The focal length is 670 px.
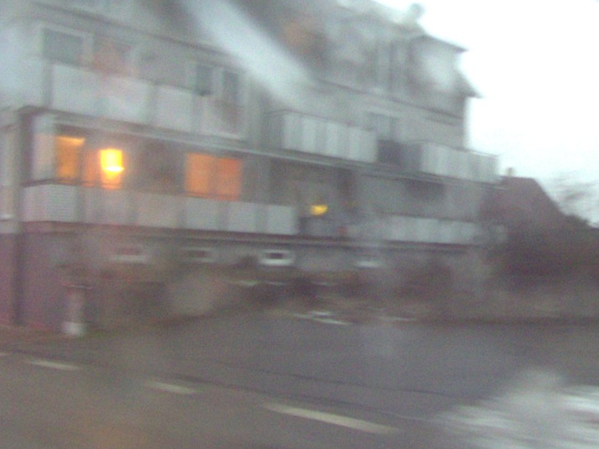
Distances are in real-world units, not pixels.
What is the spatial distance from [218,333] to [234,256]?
6892mm

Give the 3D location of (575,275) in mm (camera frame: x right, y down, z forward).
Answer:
(4534, 809, 10442)

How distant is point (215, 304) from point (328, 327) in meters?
4.34

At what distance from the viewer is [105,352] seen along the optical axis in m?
13.1

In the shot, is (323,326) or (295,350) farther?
(323,326)

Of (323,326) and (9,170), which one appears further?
(9,170)

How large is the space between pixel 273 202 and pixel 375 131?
19.4ft

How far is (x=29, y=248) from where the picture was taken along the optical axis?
1889cm

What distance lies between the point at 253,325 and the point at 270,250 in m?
7.18

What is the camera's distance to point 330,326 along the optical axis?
13020 millimetres

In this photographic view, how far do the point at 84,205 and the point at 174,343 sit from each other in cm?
620

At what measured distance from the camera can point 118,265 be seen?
56.0 ft

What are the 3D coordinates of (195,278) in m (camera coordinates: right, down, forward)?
(-2.39, 1.26, 16.62)

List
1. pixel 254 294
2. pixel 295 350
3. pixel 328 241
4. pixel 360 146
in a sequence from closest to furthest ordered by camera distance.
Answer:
pixel 295 350
pixel 254 294
pixel 328 241
pixel 360 146

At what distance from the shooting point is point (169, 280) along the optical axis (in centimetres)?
1634

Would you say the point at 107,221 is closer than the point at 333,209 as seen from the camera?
Yes

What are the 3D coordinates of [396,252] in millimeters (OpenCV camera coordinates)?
(3595, 975, 24582)

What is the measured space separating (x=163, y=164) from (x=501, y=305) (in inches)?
515

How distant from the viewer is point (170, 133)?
67.3 feet

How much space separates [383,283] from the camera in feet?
64.5

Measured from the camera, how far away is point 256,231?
2087 cm

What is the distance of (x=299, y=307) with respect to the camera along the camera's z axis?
16.9 meters

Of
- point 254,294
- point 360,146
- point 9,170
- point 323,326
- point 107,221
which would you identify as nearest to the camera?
point 323,326
